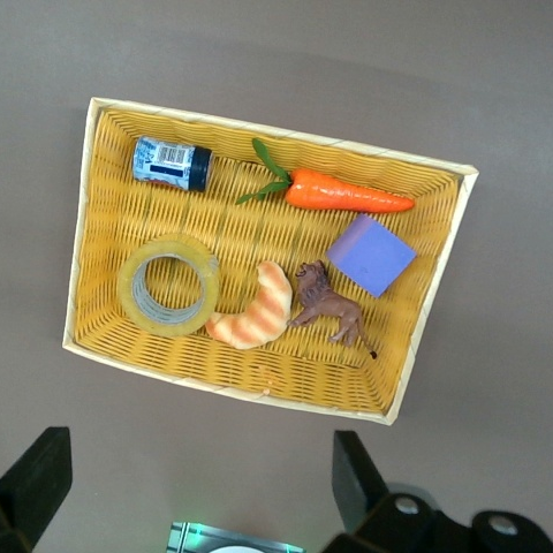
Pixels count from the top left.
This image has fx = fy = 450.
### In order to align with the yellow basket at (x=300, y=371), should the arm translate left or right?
Right.

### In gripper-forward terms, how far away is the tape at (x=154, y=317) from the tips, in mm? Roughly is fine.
About 344 millimeters.

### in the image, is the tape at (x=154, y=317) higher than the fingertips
Yes.

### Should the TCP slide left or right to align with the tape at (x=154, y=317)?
Left.

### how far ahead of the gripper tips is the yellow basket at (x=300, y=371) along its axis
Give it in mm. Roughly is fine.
About 362 millimeters.

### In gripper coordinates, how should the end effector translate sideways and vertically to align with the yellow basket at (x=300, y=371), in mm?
92 millimeters to the right, 95 millimeters down.

